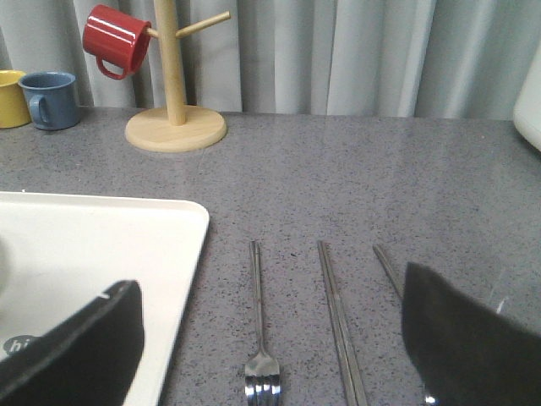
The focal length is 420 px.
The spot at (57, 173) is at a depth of 514 millimetres.
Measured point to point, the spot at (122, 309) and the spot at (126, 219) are 357 millimetres apart.
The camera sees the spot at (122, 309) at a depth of 99 millimetres.
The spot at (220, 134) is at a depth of 608 millimetres.
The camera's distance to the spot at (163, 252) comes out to 399 millimetres.
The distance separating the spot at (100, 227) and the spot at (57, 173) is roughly 138 millimetres.
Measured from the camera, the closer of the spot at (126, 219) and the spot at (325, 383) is the spot at (325, 383).
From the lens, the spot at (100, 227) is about 426 millimetres away.
